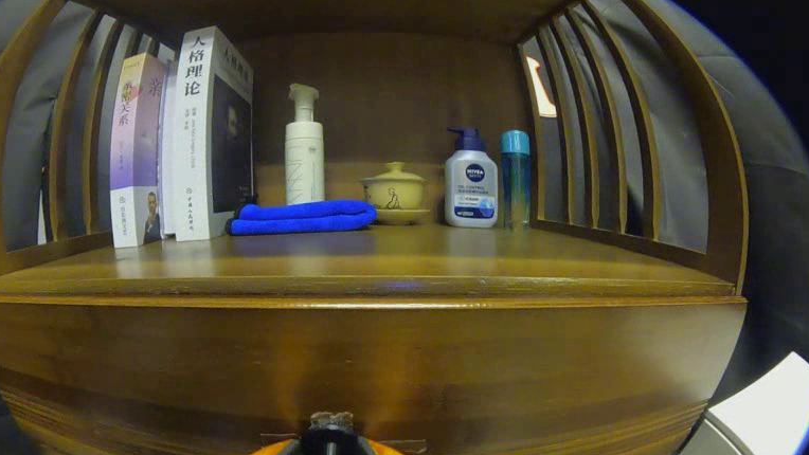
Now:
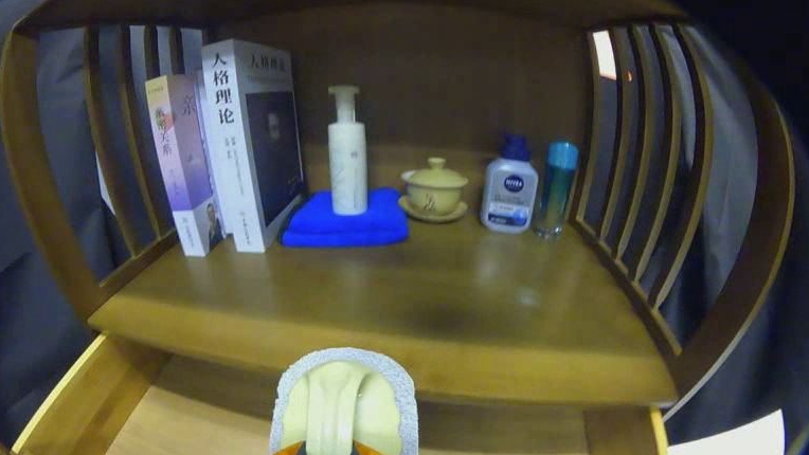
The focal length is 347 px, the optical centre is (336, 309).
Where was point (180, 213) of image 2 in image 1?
[119, 191]
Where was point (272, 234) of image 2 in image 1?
[219, 223]
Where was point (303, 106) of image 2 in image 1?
[259, 125]
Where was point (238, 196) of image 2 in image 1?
[188, 170]
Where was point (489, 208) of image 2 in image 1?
[454, 202]
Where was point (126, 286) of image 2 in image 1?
[40, 265]
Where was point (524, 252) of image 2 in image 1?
[496, 242]
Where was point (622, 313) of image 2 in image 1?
[629, 254]
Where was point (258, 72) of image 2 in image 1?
[228, 66]
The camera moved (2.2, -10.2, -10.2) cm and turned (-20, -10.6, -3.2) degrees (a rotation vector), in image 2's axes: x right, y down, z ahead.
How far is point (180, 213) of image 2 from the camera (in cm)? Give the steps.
In image 1: (119, 191)
Lens distortion: too large to triangulate
Estimated depth ≈ 33.0 cm
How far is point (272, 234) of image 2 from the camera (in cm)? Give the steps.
In image 1: (219, 223)
Lens distortion: too large to triangulate
Estimated depth ≈ 37.2 cm
